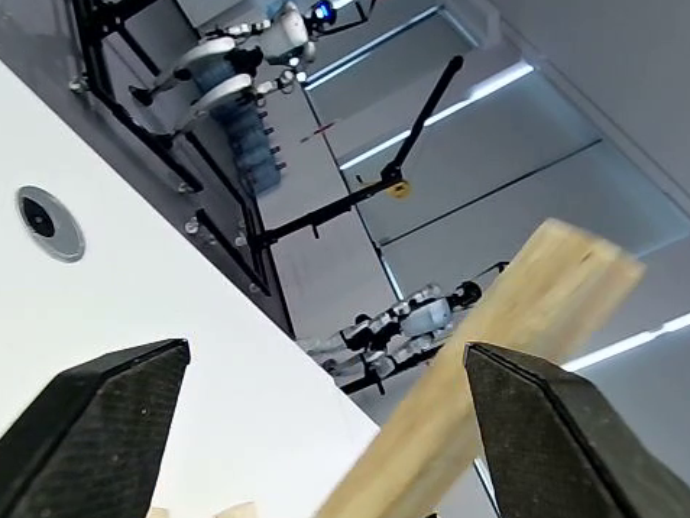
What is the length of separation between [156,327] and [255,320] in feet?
0.806

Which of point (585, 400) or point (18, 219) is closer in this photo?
point (585, 400)

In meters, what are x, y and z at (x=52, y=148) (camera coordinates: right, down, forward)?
(-0.238, -0.089, 0.370)

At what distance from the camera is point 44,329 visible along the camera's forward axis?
26.6 cm

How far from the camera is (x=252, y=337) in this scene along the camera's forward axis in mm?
583

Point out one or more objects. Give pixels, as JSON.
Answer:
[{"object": "leg", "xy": [439, 413]}]

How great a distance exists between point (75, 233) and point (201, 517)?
23.8 cm

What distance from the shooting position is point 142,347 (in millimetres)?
84

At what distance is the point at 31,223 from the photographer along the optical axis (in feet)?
0.987

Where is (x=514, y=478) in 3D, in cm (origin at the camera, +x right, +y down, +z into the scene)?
(3.1, 4.0, 7.6)

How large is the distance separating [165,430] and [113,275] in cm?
31.5

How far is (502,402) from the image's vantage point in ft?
0.265

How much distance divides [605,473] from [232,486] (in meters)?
0.381

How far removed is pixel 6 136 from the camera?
1.057 feet

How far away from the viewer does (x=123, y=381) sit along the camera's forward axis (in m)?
0.069

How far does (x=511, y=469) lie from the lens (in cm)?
7.7

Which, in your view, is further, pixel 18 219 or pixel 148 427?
pixel 18 219
